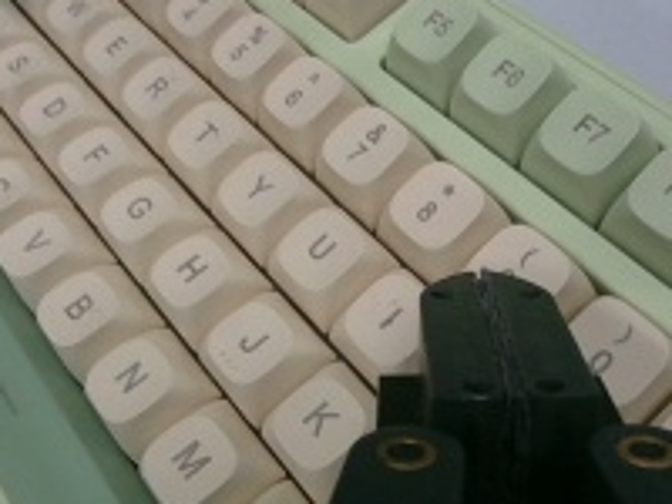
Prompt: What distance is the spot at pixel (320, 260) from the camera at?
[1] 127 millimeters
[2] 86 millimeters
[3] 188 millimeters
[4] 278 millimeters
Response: 1

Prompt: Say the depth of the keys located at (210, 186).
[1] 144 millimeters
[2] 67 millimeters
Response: 1

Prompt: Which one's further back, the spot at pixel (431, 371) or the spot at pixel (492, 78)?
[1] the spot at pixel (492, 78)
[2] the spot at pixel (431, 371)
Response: 1

